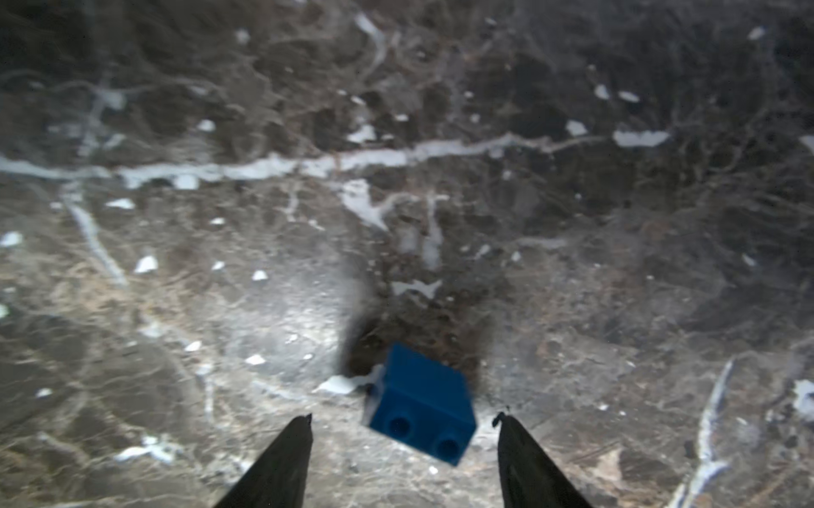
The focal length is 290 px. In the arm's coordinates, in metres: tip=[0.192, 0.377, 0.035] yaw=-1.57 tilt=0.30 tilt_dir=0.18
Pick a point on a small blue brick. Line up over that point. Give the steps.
Small blue brick: at (419, 403)
Spot straight below the gripper: (404, 423)
Error right in the picture ~ 0.005 m
Error up in the picture ~ 0.010 m
Picture right, in the arm's axes = (cos(yaw), sin(yaw)) = (cos(-1.57), sin(-1.57)) = (0.001, -1.000)
Picture up, in the arm's axes = (-sin(yaw), cos(yaw)) = (1.000, 0.001)
Move = error right * picture right + error up * picture up = 0.005 * (0.001, -1.000) + 0.010 * (1.000, 0.001) = (0.010, -0.005) m
New position = tip + move = (0.192, 0.377) + (0.010, -0.005) = (0.202, 0.372) m
Distance to move = sqrt(0.010**2 + (-0.005)**2) = 0.011 m
Lined up to begin with (within 0.02 m)? 0.011 < 0.02, so yes
